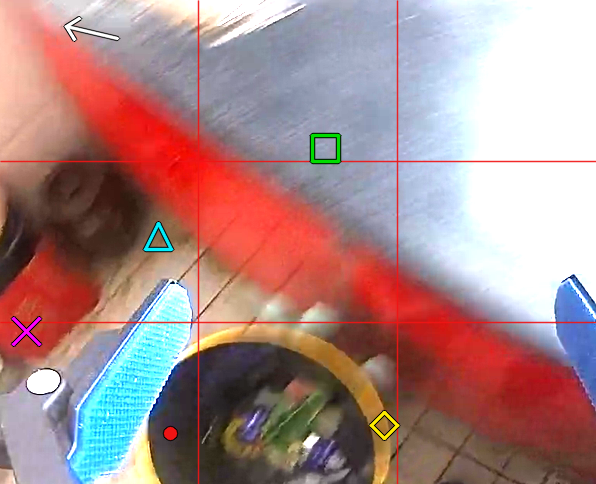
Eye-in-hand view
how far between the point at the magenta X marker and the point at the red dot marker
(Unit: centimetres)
58.9 centimeters
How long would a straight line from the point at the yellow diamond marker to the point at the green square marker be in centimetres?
30.1 centimeters
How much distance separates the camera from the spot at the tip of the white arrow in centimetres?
32.3 centimeters
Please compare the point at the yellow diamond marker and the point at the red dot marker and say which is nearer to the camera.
The point at the yellow diamond marker
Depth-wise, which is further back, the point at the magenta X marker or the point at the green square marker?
The point at the magenta X marker
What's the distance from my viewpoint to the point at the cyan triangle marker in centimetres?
110.7 centimeters
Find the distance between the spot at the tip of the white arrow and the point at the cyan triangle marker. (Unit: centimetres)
81.2 centimeters
